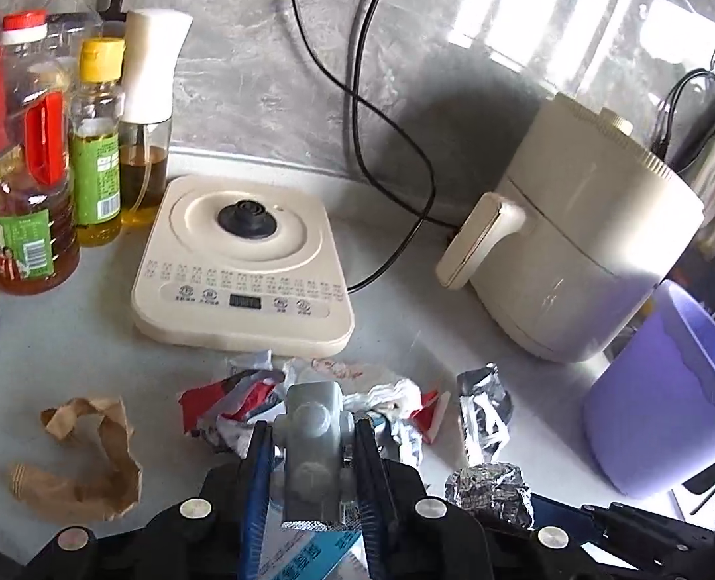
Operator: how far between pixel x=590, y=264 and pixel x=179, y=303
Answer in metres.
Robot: 0.359 m
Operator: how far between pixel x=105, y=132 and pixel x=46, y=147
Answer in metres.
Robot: 0.070 m
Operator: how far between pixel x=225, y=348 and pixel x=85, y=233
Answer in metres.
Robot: 0.177 m
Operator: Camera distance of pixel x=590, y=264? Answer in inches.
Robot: 13.6 in
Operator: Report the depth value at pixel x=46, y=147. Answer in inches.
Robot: 7.9 in
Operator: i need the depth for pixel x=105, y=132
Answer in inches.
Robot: 10.3 in
